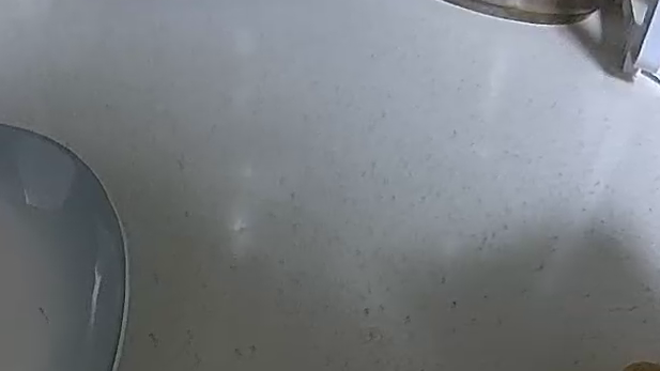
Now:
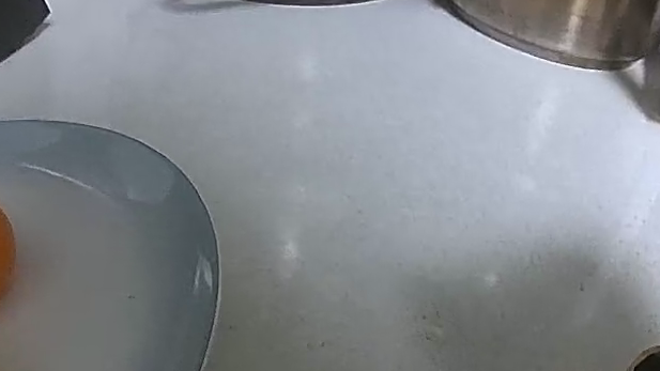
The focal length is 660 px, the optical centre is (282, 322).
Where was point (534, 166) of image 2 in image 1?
[484, 132]
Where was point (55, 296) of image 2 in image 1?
out of view
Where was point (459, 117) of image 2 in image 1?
[400, 83]
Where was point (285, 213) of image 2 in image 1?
[209, 202]
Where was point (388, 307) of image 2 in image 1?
[325, 301]
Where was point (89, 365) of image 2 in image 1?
out of view
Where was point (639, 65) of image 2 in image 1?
[594, 18]
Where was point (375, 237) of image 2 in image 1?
[309, 223]
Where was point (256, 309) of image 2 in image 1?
[178, 313]
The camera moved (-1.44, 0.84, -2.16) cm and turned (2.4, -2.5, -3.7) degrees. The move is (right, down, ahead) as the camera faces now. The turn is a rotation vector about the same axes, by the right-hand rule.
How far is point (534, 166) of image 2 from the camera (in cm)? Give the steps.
Same point in image 1: (484, 132)
Lens distortion: too large to triangulate
Estimated depth ≈ 28.6 cm
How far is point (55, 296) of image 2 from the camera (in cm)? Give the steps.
Same point in image 1: out of view, so can't triangulate
Estimated depth ≈ 21.9 cm
